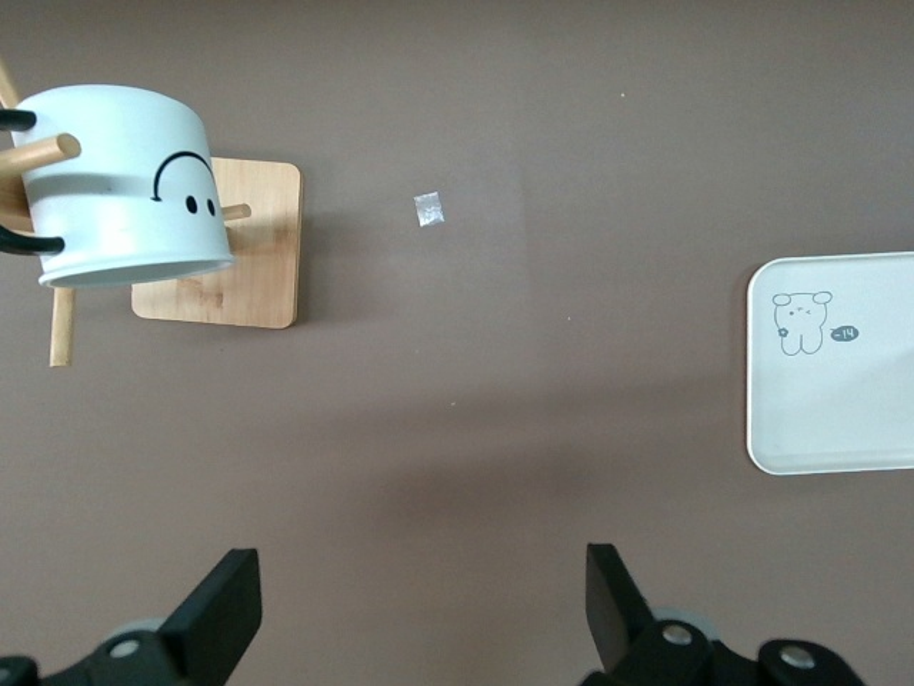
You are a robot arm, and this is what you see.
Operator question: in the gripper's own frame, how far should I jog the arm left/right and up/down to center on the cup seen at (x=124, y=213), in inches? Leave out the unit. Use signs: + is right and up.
(-6.0, 4.6)
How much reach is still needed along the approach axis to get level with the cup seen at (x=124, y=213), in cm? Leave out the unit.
10.9
